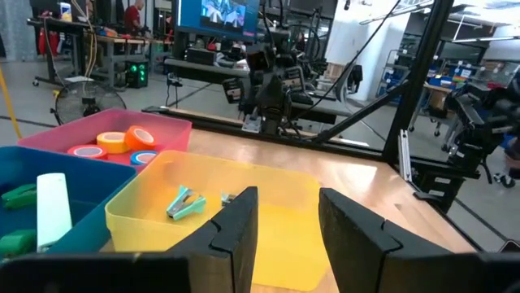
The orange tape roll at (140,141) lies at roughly 52.4 cm from the camera.
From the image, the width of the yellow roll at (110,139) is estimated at 5.0 cm.
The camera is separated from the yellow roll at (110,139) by 52.3 cm.
